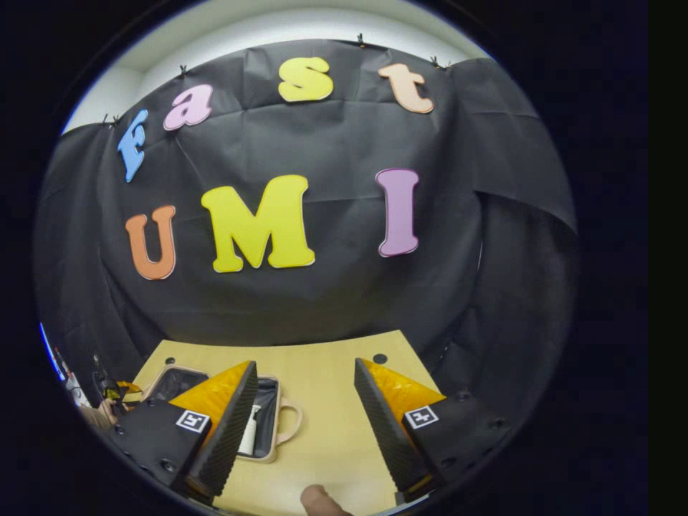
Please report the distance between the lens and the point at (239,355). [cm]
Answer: Approx. 75.1 cm
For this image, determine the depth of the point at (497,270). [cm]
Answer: Approx. 86.0 cm
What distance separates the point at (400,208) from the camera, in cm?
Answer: Approx. 74.3 cm
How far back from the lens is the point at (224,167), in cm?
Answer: Approx. 63.3 cm
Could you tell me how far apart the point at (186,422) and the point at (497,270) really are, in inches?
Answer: Approx. 42.9 in
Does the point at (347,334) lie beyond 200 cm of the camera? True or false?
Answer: False
